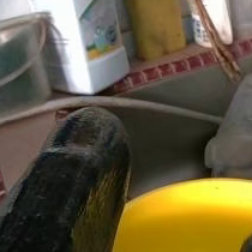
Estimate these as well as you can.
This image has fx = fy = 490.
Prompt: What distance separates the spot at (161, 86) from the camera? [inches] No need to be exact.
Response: 23in

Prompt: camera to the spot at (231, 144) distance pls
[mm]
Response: 552mm

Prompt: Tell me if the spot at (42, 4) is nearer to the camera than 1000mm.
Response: yes

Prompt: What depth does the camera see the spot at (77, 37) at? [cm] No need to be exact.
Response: 51cm

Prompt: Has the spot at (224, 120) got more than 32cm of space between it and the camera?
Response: yes

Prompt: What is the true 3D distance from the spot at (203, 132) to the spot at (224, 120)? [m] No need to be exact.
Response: 0.04m

